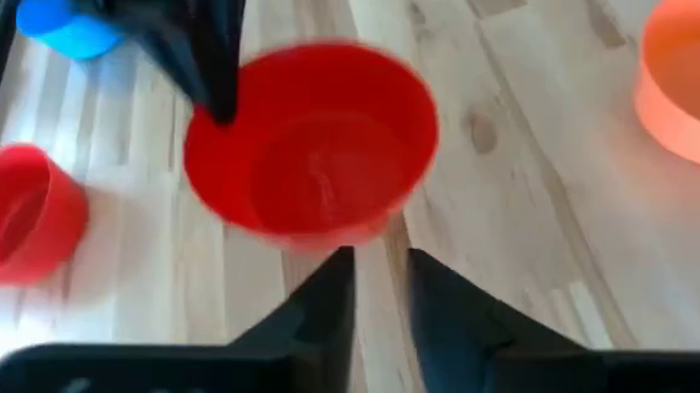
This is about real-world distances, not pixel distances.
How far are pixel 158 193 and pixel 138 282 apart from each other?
2.94 inches

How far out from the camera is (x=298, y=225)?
202mm

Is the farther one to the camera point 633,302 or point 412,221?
point 412,221

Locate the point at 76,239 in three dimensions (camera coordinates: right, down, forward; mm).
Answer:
(-224, 36, 321)

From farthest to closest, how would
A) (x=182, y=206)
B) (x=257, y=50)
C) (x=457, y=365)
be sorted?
1. (x=257, y=50)
2. (x=182, y=206)
3. (x=457, y=365)

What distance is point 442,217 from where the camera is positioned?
257mm

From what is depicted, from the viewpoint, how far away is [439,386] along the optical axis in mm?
78

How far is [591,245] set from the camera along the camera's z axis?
0.741 ft

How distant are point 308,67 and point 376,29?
15.2 cm

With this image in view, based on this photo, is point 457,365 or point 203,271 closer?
point 457,365

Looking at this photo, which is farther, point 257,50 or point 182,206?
point 257,50

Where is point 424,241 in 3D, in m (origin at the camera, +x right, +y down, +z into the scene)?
(0.048, 0.029, 0.253)

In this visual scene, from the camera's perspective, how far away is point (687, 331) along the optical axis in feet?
0.647

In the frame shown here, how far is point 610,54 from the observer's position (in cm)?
27.4

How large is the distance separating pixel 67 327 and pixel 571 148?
38.3 centimetres

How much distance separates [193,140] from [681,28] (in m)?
0.301

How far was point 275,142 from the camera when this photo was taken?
0.753ft

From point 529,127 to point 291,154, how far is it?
162 millimetres

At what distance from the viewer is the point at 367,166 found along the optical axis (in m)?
0.212

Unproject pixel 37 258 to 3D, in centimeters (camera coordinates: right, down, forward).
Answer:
(-23.3, 4.6, 29.2)

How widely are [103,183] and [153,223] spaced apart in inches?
3.04

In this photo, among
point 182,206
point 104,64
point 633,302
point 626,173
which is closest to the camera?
point 633,302

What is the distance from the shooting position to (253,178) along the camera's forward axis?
0.221m
